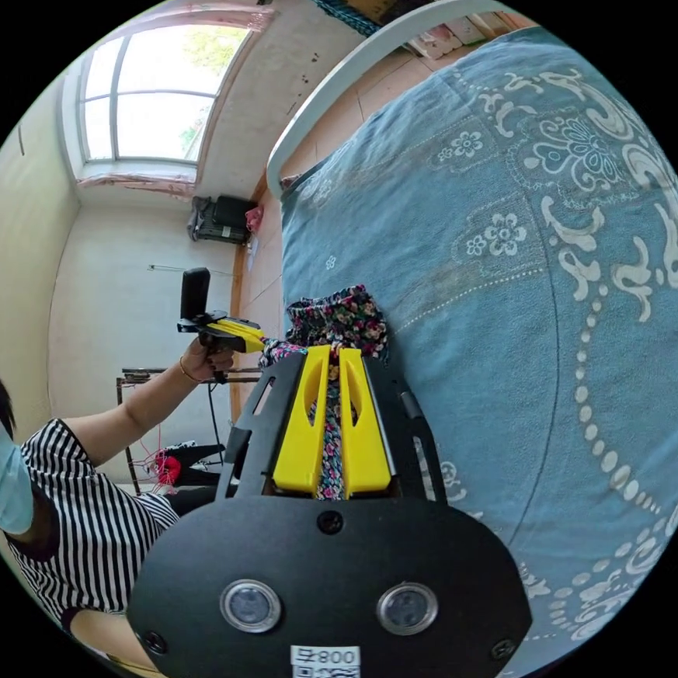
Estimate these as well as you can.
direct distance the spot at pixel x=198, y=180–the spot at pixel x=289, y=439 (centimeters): 306.3
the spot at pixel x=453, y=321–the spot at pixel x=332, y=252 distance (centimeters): 19.3
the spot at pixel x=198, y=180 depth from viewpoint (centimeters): 183.9
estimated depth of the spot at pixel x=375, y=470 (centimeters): 6.0
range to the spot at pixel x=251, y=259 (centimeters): 245.6
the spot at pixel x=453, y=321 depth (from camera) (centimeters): 16.0
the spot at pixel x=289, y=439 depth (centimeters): 6.7
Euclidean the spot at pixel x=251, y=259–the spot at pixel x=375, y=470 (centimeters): 282.0
